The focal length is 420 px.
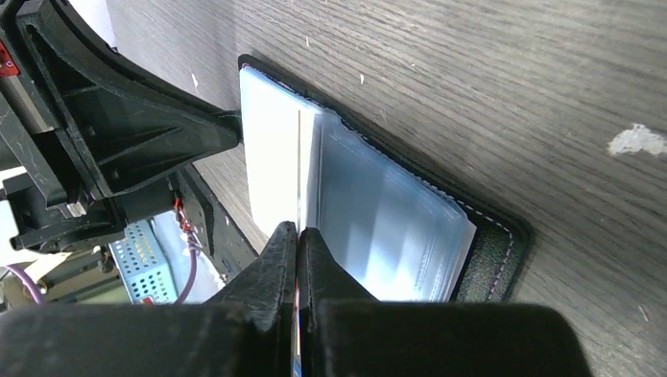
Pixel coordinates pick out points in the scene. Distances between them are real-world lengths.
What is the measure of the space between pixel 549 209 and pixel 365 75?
72mm

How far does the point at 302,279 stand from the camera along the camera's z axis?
9.6cm

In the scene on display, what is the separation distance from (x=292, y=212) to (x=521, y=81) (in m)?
0.13

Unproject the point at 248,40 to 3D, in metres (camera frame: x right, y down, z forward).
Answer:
(-0.044, -0.075, 0.208)

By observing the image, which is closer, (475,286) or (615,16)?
(615,16)

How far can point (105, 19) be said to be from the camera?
0.59m

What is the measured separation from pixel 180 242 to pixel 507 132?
22.11 inches

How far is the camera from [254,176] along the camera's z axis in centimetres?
22.5

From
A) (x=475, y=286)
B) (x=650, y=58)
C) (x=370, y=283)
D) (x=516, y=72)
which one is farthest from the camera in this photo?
(x=370, y=283)

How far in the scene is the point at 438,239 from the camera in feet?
0.42

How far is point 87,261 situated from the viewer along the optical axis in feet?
4.20

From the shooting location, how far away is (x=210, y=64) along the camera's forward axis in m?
0.26

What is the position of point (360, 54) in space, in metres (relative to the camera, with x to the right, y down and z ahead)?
(0.009, -0.045, 0.141)

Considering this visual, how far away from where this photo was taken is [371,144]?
144 mm

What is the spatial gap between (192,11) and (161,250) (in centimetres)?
63.4

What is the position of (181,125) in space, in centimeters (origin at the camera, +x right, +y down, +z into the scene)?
(-8.2, -3.4, 21.9)

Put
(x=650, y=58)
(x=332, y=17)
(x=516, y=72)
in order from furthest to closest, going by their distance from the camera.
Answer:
(x=332, y=17), (x=516, y=72), (x=650, y=58)

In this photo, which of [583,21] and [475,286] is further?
[475,286]

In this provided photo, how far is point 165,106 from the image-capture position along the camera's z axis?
0.682ft

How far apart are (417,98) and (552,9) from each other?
0.04 m

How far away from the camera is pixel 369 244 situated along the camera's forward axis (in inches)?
6.29

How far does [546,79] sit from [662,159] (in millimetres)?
27
